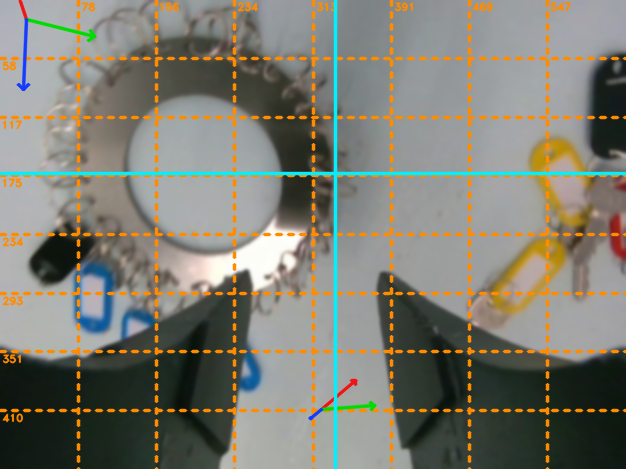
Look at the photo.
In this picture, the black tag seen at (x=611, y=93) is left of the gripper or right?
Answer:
Right
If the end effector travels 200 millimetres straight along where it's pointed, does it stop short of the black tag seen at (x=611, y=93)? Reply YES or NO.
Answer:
NO
